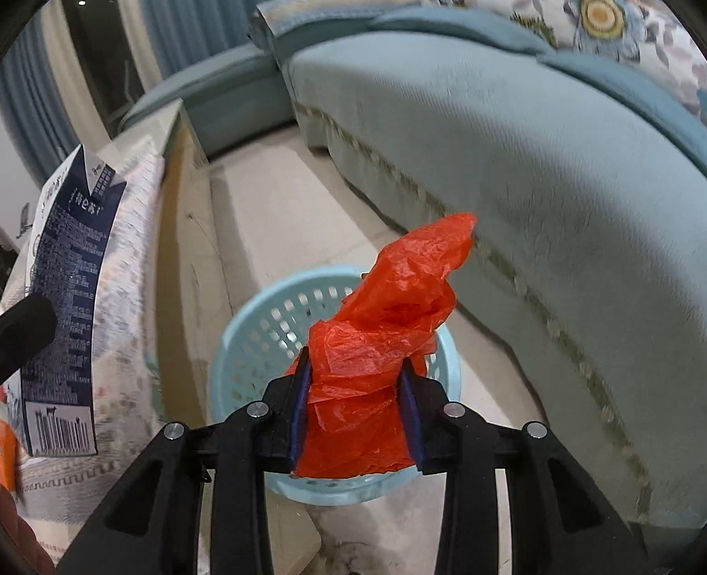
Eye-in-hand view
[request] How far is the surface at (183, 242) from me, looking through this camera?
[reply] 15.7 in
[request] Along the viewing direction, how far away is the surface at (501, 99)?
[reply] 11.0 in
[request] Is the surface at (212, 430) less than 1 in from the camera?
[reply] nope
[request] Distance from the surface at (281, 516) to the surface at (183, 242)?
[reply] 16.8 in
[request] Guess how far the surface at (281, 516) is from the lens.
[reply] 9.8 in
